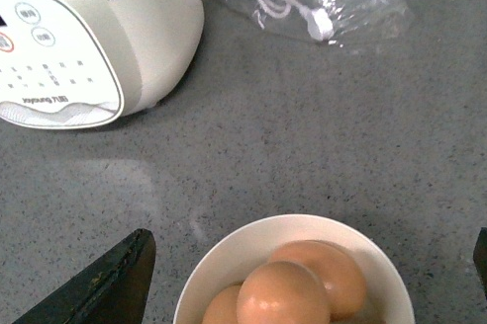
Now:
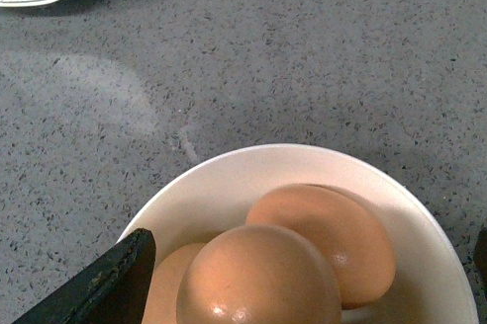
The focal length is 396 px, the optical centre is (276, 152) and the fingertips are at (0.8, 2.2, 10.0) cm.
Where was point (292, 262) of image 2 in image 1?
[302, 278]
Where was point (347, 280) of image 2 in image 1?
[335, 298]
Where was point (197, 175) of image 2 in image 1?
[231, 240]
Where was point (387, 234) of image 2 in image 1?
[359, 268]
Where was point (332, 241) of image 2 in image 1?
[323, 274]
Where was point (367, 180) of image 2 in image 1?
[345, 234]
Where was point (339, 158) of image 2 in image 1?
[324, 221]
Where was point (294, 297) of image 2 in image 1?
[305, 298]
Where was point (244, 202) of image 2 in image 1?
[261, 257]
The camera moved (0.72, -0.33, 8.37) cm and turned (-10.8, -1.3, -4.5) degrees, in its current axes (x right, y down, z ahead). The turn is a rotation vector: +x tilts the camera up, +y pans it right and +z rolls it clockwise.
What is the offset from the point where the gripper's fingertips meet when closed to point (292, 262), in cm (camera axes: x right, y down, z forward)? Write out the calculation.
In image 1: (302, 278)
Lens distortion: small
Without the rotation = (302, 278) rotated by (10.8, 1.3, 4.5) degrees = (303, 202)
Disparity in y = 202 - 262 = -60 px
Pixels from centre = 202 - 152 = 50 px
Depth = (focal length * move down - pixels from centre * move ahead) / disparity = (396 * (-0.33) - 50 * 8.37) / (-60) = (-130.68 - 418.5) / (-60) = -549.18 / (-60) = 9.2 cm
Right of the camera = (x - centre x) * depth / focal length = (292 - 276) * 9.2 / 396 = 0.4 cm
Down from the camera = (y - centre y) * depth / focal length = (262 - 152) * 9.2 / 396 = 2.6 cm
Offset = (right, down, depth) - fingertips = (0.4, 2.6, 9.2) - (0.8, 2.2, 10.0) = (-0.4, 0.4, -0.8) cm
Between the fingers? yes
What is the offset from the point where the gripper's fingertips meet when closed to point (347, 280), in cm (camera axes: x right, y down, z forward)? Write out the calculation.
In image 1: (335, 298)
Lens distortion: small
Without the rotation = (335, 298) rotated by (10.8, 1.3, 4.5) degrees = (333, 222)
Disparity in y = 222 - 280 = -58 px
Pixels from centre = 222 - 152 = 70 px
Depth = (focal length * move down - pixels from centre * move ahead) / disparity = (396 * (-0.33) - 70 * 8.37) / (-58) = (-130.68 - 585.9) / (-58) = -716.58 / (-58) = 12.4 cm
Right of the camera = (x - centre x) * depth / focal length = (347 - 276) * 12.4 / 396 = 2.2 cm
Down from the camera = (y - centre y) * depth / focal length = (280 - 152) * 12.4 / 396 = 4.0 cm
Offset = (right, down, depth) - fingertips = (2.2, 4.0, 12.4) - (0.8, 2.2, 10.0) = (1.4, 1.8, 2.4) cm
Between the fingers? no
